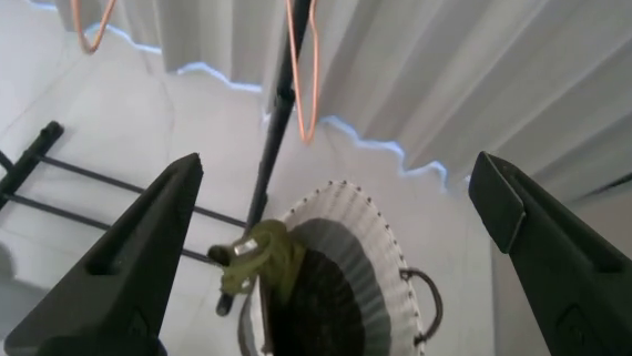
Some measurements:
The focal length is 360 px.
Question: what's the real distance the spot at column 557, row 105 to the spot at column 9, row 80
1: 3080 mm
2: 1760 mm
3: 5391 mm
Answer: 2

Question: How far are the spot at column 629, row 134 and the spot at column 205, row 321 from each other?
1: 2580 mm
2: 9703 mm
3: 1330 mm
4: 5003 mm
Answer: 3

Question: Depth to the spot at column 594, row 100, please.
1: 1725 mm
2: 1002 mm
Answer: 2

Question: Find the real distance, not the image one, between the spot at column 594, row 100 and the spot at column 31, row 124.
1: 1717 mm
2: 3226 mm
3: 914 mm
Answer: 1

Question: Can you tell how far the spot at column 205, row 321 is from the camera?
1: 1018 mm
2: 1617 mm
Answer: 1

